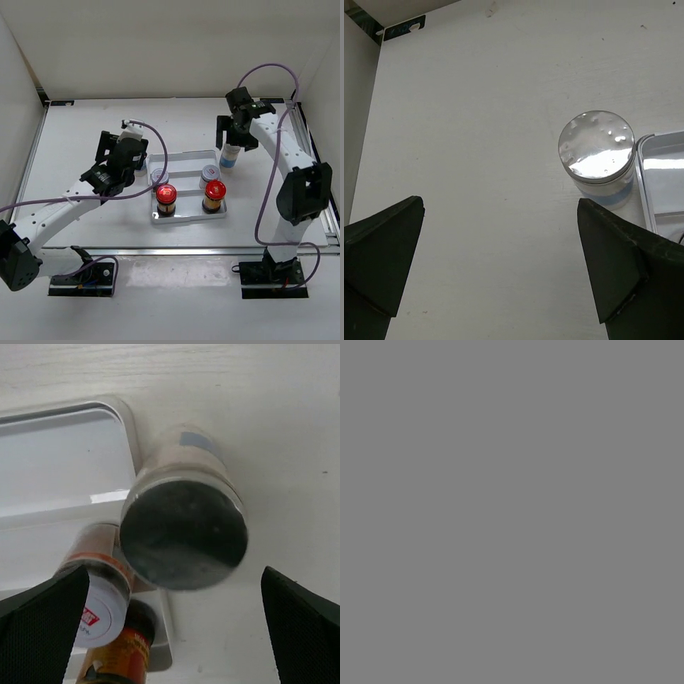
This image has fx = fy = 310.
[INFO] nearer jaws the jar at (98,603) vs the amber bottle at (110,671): the jar
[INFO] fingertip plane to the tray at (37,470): 129 mm
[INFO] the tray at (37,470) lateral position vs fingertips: left 123 mm
